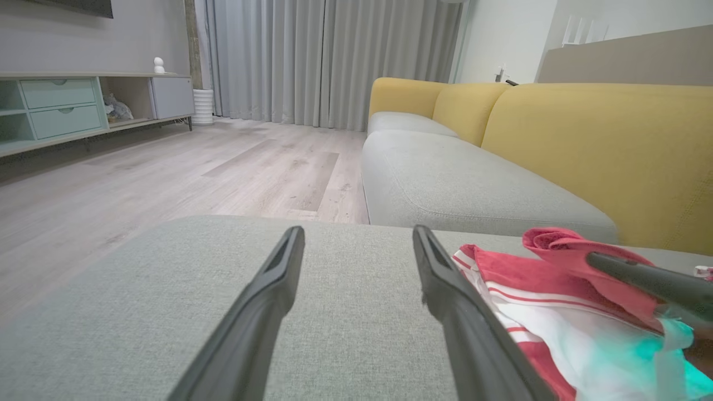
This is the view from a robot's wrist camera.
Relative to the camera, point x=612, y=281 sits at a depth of 0.7 ft.
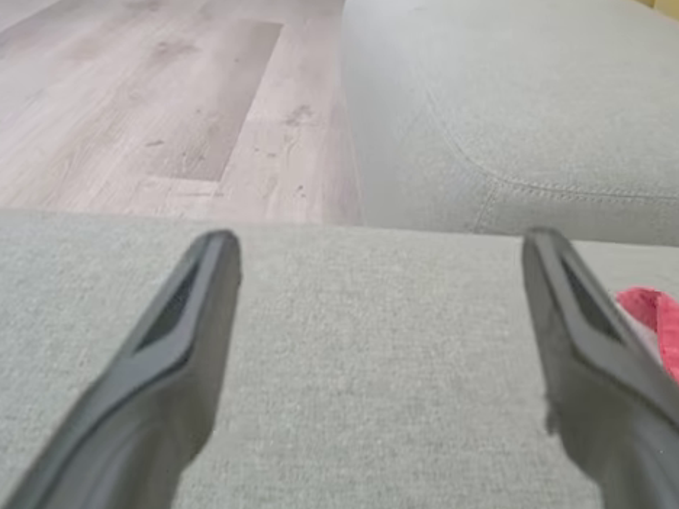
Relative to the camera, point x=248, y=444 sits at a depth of 0.8 ft.
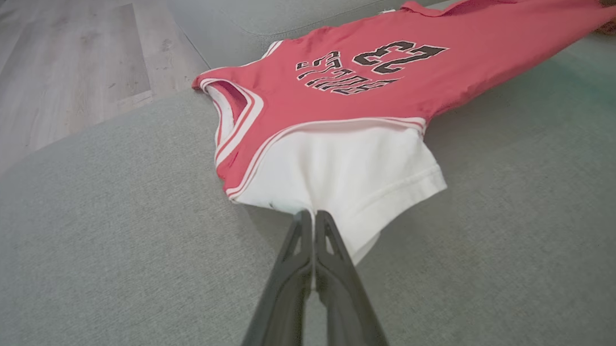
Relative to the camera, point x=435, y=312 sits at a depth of 0.6 ft.
